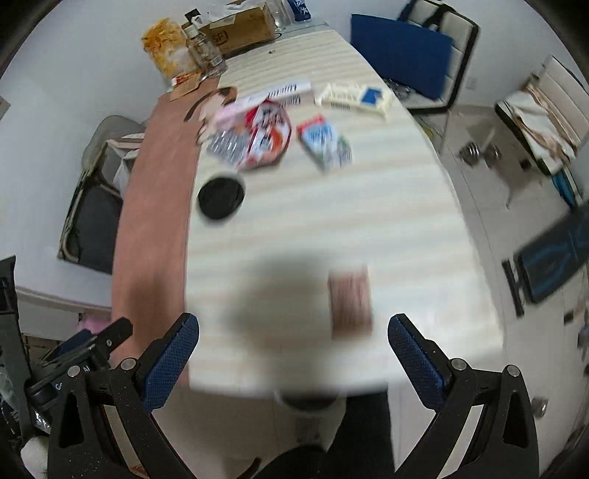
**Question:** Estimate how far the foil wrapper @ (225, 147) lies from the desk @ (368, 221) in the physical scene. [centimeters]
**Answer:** Roughly 31.0 centimeters

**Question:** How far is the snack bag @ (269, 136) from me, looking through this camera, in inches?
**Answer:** Roughly 14.7 inches

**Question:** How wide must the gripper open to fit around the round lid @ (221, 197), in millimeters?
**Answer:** Roughly 86 millimeters

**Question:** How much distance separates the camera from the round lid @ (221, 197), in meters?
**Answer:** Roughly 0.365 meters

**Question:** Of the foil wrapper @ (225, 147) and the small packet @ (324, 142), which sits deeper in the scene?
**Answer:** The foil wrapper

